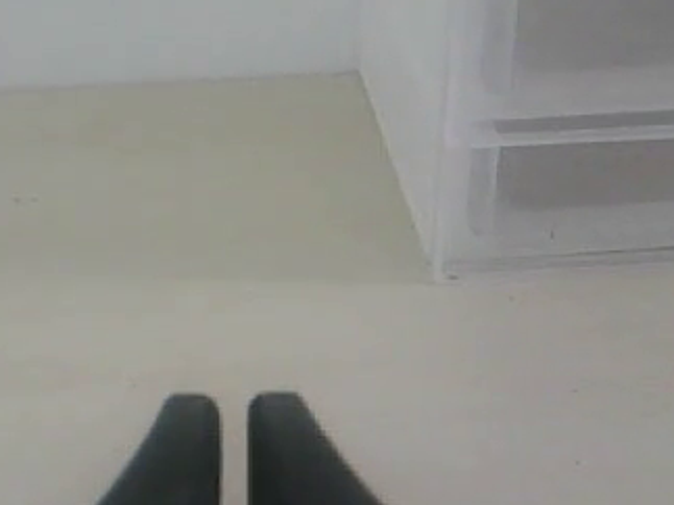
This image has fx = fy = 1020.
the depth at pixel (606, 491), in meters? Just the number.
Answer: 0.380
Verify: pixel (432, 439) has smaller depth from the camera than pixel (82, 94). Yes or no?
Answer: Yes
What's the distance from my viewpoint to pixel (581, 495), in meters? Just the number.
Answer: 0.378
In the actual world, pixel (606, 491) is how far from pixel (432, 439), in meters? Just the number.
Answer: 0.063
